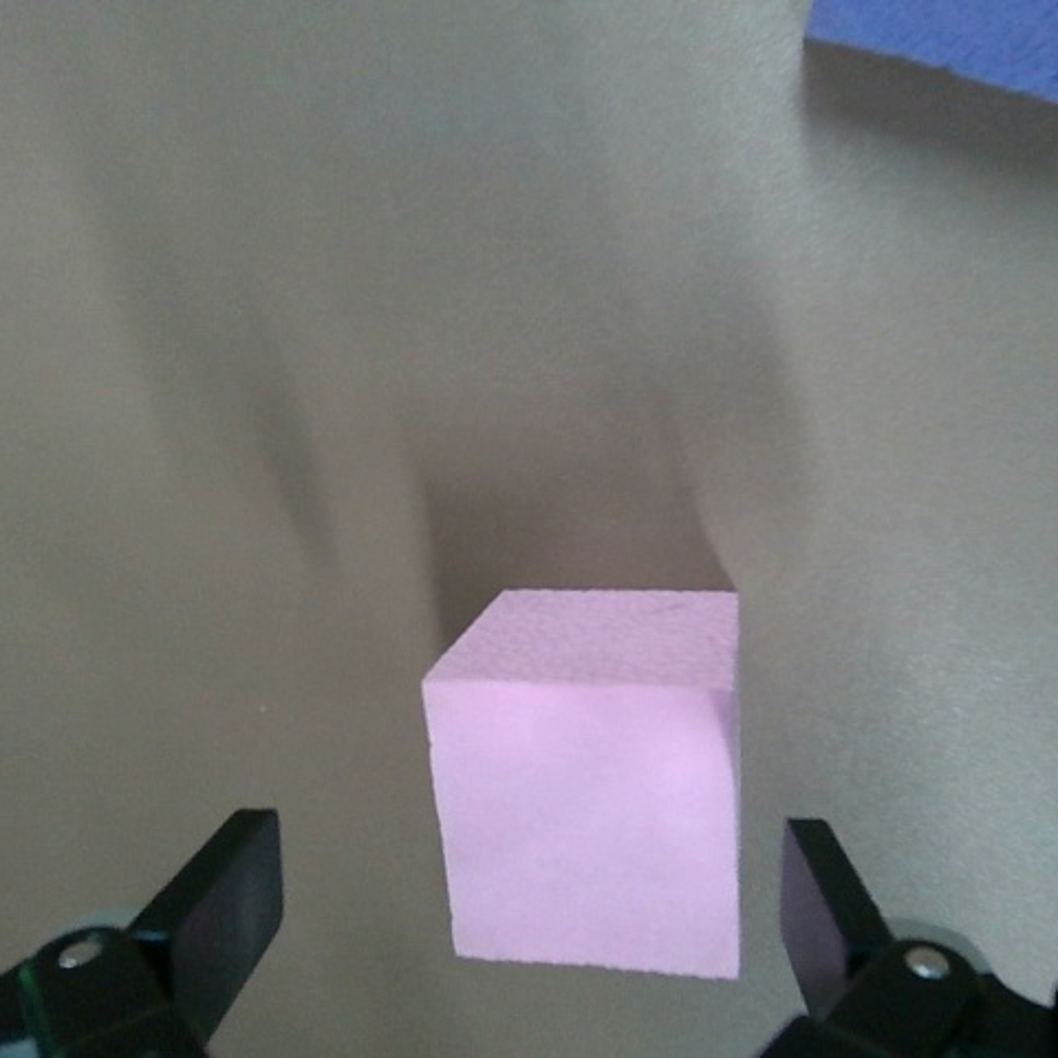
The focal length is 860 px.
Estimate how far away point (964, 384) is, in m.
0.191
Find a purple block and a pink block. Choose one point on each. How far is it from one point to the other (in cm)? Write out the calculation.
Purple block: pixel (999, 38), depth: about 15.6 cm
Pink block: pixel (585, 814), depth: about 16.5 cm
Offset across the image: about 16.4 cm
Depth offset = 16.5 - 15.6 = 0.9 cm
Total distance = sqrt(offset across the image^2 + depth offset^2) = sqrt(16.4^2 + 0.9^2) = 16.4 cm
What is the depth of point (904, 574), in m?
0.203
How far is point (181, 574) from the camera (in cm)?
23.6
